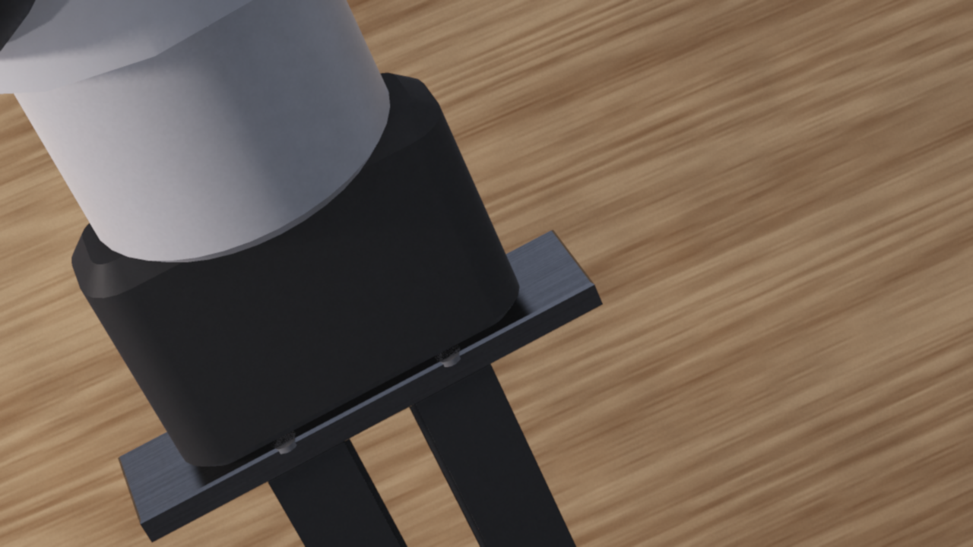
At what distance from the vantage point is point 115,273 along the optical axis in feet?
1.19

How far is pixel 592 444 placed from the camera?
74.6cm

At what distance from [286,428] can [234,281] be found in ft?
0.11

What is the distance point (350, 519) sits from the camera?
40.5 centimetres

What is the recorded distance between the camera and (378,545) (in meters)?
0.41

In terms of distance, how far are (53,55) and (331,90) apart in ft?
0.17

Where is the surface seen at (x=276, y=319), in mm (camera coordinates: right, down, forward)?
(-37, 8, 374)

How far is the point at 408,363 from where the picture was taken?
0.39 meters

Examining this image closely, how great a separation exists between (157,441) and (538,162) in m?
0.39

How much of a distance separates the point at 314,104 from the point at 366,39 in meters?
0.45

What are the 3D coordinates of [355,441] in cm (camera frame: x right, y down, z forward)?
(-4.6, 5.9, 74.6)

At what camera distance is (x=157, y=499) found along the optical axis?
0.39 meters

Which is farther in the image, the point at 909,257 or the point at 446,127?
the point at 909,257

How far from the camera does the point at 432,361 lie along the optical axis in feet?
1.29

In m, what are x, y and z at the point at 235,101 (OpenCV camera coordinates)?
(-0.039, -0.027, 0.333)

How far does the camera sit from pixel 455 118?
0.78 m

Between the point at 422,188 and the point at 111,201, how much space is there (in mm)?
56

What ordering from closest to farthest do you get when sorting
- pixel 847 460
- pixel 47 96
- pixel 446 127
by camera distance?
1. pixel 47 96
2. pixel 446 127
3. pixel 847 460

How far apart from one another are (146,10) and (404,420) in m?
0.45

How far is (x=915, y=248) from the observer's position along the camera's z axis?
767mm

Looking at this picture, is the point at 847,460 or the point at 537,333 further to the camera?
the point at 847,460

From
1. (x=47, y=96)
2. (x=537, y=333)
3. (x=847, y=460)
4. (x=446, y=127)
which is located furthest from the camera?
(x=847, y=460)
